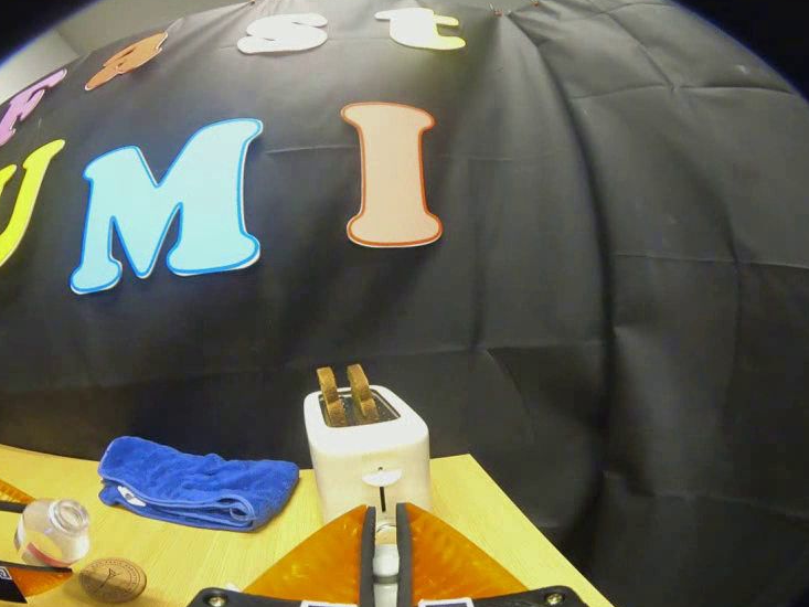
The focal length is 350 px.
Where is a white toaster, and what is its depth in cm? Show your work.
Location: (366, 455)
Edges: (312, 464), (428, 450)
Size in pixels = sqrt((428 - 312)^2 + (464 - 450)^2) = 117 px
Real size: about 12.1 cm
Distance = focal length * real size / size in pixels = 350 * 12.1 / 117 = 36.2 cm
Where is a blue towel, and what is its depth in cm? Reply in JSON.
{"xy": [210, 491], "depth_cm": 43.9}
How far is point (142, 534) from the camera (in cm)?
34.5
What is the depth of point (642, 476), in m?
0.396
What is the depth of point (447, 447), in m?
0.626
